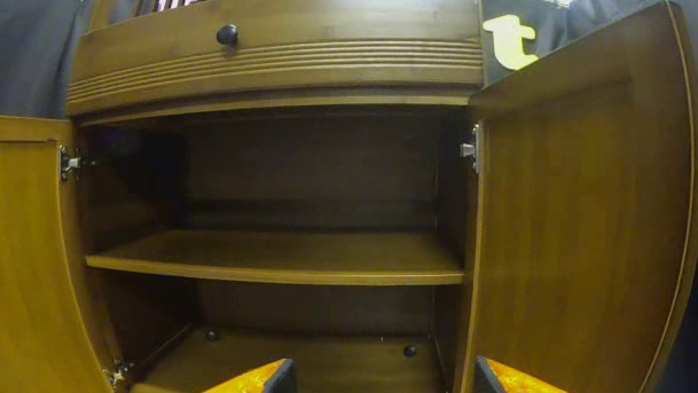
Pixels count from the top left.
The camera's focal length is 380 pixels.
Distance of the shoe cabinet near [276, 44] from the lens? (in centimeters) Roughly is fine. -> 36 centimeters
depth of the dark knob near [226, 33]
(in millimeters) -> 349 millimeters
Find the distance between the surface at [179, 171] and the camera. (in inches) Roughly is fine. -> 28 inches
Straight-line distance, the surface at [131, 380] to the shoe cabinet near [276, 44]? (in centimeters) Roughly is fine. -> 64 centimeters
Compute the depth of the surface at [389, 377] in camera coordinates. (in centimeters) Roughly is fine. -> 59 centimeters
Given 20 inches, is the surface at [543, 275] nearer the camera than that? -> yes
